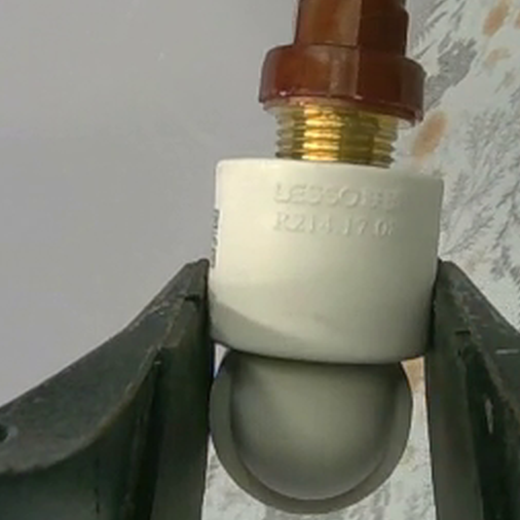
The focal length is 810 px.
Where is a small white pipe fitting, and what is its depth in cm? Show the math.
Pixel: (327, 247)
Edge pixels: (304, 510), (331, 162)
Size in pixels = sqrt((331 - 304)^2 + (510 - 162)^2) = 349 px
Real size ≈ 5.4 cm
Depth = focal length * real size / size in pixels = 810 * 5.4 / 349 = 12.5 cm
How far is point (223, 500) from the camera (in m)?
0.646
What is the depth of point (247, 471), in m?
0.124
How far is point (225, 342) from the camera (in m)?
0.126
